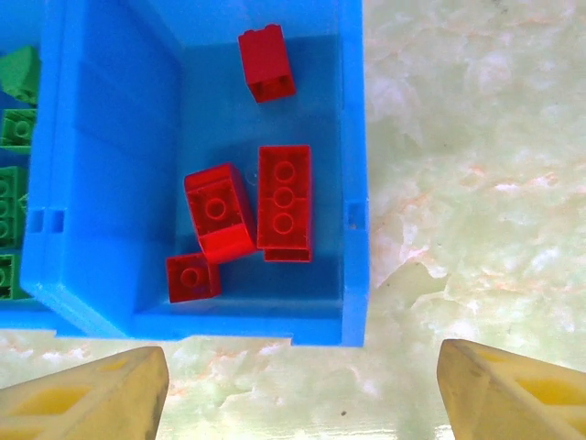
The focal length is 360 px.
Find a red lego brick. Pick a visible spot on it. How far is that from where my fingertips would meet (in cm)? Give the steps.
Where the fingertips would meet: at (302, 360), depth ~ 9.3 cm
Red lego brick: at (263, 50), depth ~ 24.8 cm
Ahead = object depth - fingertip depth = 24.8 - 9.3 = 15.5 cm
Right of the fingertips ~ -2.4 cm
Down from the fingertips ~ -15.5 cm
Total distance = sqrt(ahead**2 + right**2 + down**2) = sqrt(15.5**2 + (-2.4)**2 + (-15.5)**2) = 22.1 cm
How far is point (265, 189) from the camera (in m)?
0.225
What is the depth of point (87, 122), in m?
0.181
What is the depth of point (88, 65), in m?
0.182
